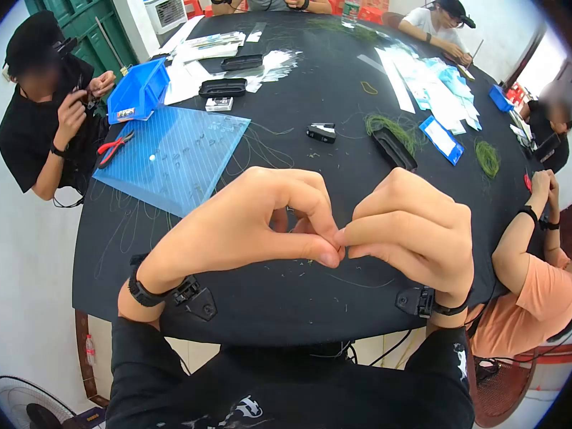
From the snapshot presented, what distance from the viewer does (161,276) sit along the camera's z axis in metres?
0.131

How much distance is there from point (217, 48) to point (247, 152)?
1.356 feet

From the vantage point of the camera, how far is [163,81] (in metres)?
0.415

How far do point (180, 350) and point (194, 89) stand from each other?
3.533 feet

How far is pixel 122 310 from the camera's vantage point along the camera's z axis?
7.98 inches

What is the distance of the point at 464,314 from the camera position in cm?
22.1

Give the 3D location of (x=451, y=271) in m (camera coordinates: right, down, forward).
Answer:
(0.095, 0.032, 0.095)

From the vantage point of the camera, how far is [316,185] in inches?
5.96

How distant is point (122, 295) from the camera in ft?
0.679

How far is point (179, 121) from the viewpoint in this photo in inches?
16.00

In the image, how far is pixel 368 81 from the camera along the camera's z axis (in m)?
0.484

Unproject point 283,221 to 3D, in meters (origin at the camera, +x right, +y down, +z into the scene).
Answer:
(-0.002, 0.005, 0.175)

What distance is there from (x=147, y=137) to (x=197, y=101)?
0.140 meters

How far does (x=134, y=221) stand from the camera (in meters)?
0.327

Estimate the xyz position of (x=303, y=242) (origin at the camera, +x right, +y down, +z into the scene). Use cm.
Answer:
(1.1, 1.7, 13.7)
